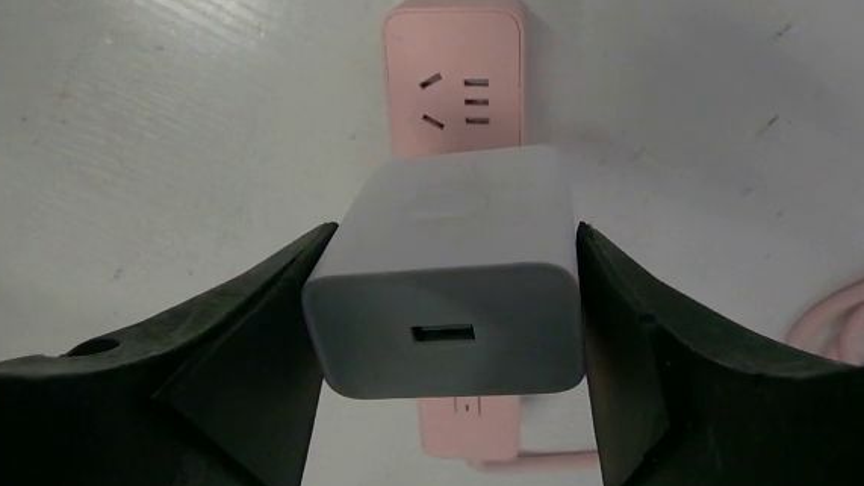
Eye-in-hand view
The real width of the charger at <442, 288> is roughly 5.0cm.
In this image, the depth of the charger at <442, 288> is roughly 10.7cm.
